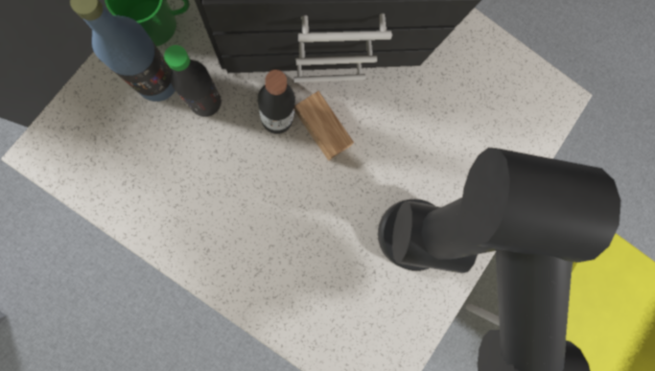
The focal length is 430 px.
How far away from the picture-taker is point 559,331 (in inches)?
19.89

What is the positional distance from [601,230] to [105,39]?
61.6cm

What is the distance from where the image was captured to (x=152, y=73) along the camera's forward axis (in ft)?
2.195

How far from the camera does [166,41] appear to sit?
2.615 ft

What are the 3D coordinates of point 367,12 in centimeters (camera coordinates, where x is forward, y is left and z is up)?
(59.5, -5.7, 24.3)

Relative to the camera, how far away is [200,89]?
0.656 meters

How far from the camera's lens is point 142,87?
702 millimetres

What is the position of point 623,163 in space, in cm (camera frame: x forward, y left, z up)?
(184.6, -127.8, 9.5)

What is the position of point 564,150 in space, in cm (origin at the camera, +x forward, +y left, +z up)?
(182.0, -100.8, 14.7)

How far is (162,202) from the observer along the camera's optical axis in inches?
30.63

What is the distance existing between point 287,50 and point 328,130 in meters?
0.161

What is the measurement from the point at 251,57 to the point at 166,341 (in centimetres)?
125.5

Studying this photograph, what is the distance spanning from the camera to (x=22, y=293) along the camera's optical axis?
1.545 metres

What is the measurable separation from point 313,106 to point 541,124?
47.3cm

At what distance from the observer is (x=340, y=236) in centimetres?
81.0

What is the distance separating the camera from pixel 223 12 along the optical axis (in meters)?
0.562
